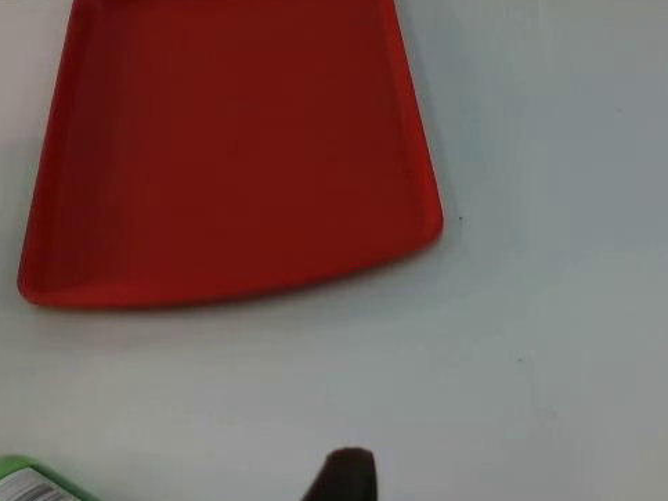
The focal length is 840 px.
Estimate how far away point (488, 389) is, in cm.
44.6
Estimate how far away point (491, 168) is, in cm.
55.5
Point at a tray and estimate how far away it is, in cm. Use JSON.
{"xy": [223, 112], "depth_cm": 60.7}
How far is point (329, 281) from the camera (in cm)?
50.1
